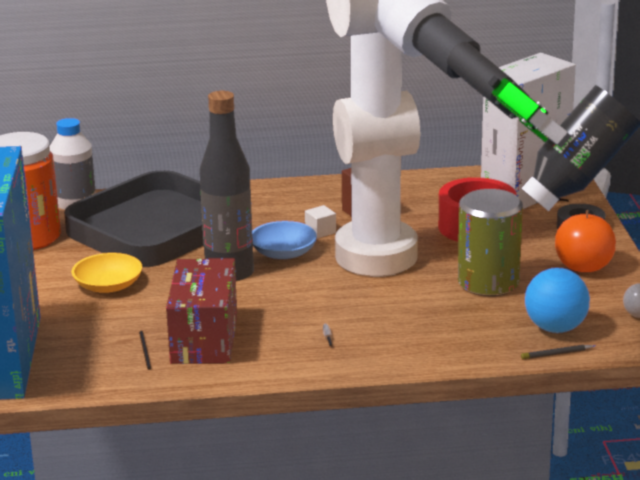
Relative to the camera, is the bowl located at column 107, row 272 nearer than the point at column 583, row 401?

Yes.

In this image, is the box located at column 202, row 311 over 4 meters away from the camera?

No.

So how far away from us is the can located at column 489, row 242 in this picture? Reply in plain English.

Approximately 1.88 meters.

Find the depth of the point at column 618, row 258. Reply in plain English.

1.99 meters or so.

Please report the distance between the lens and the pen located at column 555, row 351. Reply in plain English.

Roughly 1.79 meters.

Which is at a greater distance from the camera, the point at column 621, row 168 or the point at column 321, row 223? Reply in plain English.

The point at column 621, row 168 is deeper.

